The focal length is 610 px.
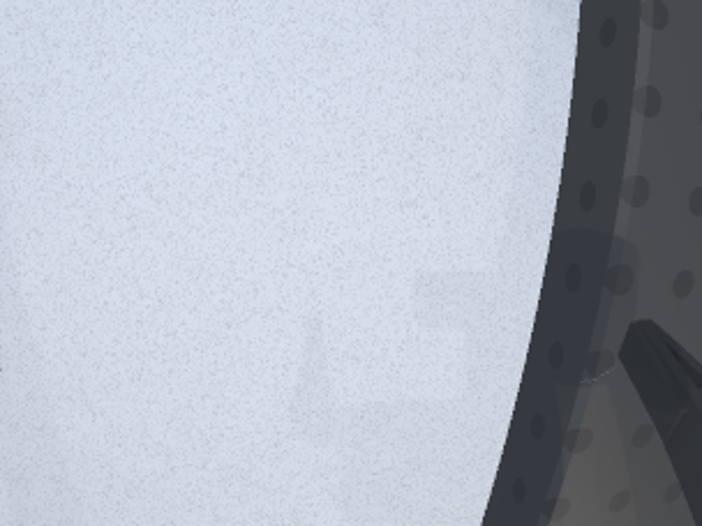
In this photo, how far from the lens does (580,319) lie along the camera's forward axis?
132 mm

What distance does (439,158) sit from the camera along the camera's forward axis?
0.946 meters

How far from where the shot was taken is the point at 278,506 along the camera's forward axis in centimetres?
103.7

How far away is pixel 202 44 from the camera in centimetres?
83.6
